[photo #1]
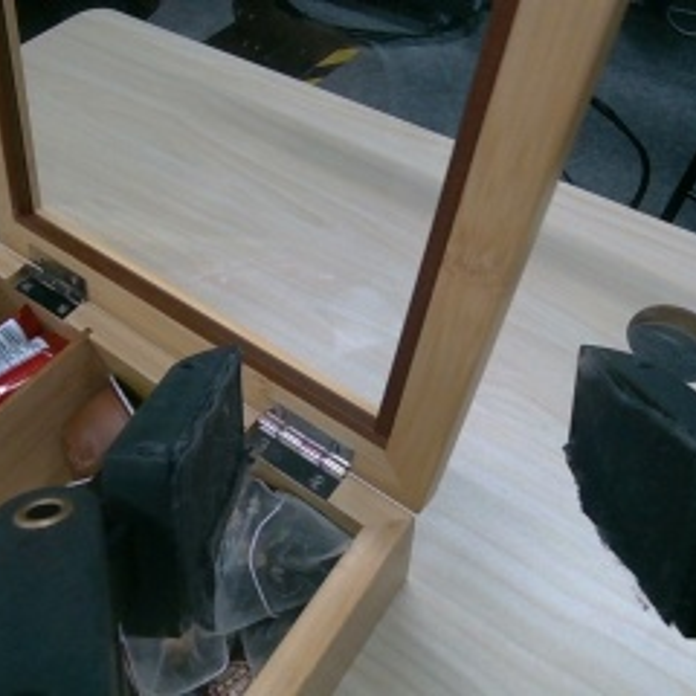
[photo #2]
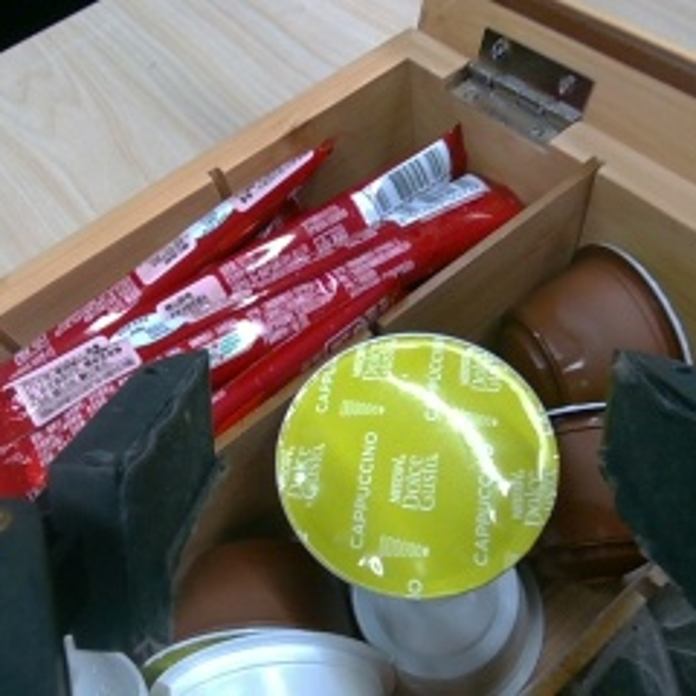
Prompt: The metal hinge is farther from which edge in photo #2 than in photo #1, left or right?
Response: left

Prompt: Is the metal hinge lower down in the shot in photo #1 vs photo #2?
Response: yes

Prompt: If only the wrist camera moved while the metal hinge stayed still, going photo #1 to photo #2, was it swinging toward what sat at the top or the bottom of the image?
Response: the bottom

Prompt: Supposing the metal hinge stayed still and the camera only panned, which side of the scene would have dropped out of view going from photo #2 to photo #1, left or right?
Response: left

